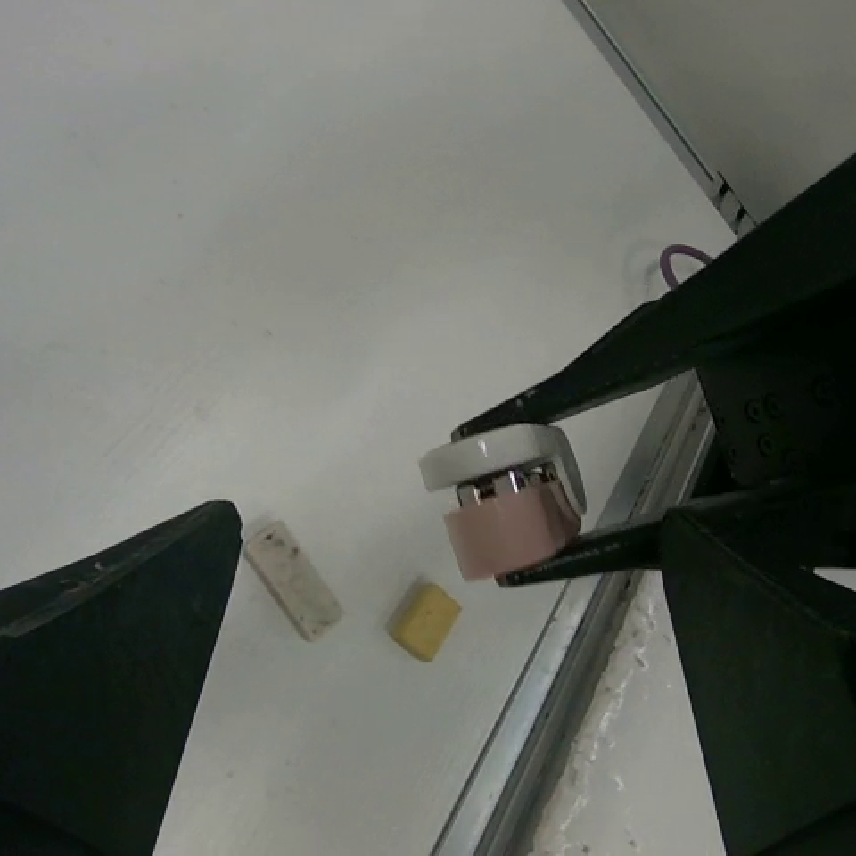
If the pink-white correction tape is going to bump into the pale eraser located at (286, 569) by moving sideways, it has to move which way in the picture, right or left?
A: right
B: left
B

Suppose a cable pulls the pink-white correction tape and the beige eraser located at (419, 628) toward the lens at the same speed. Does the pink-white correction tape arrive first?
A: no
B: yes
B

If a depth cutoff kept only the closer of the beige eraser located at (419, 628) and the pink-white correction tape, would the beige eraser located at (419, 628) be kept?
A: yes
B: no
B

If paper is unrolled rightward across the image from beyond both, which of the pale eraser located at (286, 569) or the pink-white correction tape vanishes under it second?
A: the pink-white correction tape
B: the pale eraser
A

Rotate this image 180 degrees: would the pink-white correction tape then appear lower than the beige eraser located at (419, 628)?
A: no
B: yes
B

